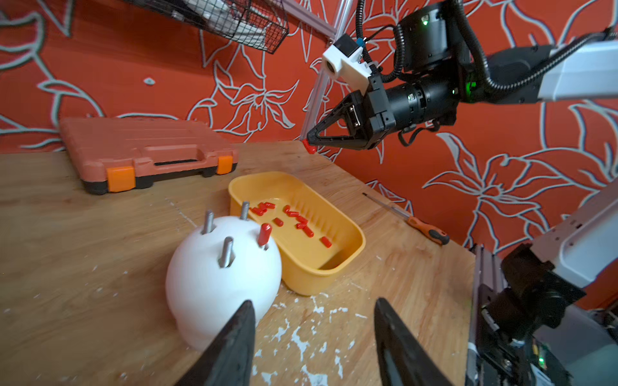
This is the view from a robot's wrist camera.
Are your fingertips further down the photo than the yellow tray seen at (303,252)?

yes

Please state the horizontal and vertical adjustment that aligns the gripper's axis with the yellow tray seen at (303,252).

0.016 meters left and 0.187 meters down

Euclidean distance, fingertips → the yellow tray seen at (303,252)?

around 0.301 meters

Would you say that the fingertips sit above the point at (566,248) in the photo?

no

